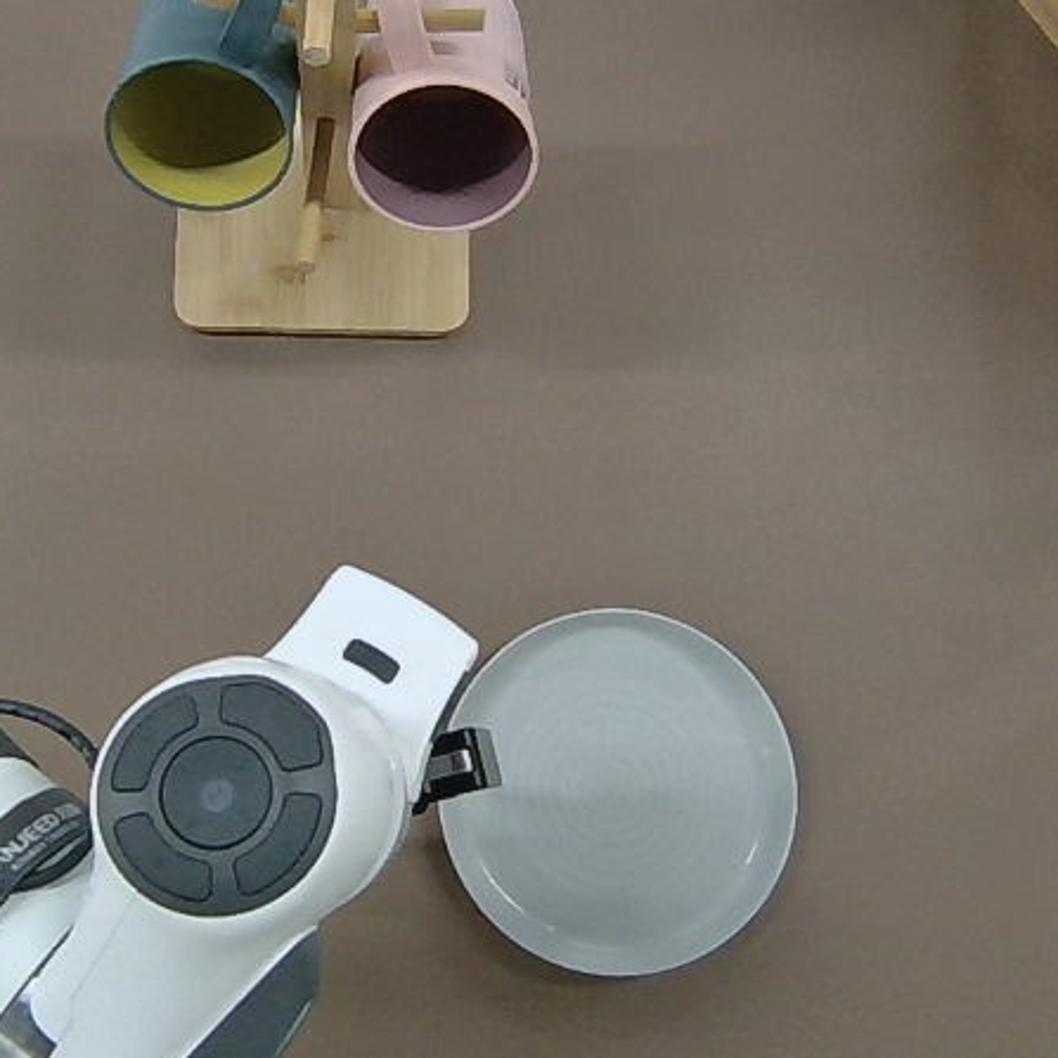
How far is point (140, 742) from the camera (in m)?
0.468
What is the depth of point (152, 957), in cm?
46.5
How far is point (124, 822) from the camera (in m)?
0.460
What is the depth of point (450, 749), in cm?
70.2
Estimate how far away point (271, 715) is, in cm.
47.1
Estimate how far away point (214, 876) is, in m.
0.455
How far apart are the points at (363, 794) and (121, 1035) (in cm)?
9.8
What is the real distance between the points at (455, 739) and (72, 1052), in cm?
26.1
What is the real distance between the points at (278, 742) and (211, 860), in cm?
3.8
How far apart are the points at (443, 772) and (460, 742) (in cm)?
1.5
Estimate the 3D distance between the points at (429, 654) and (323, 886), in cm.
15.5
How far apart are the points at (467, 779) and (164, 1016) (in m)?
0.247
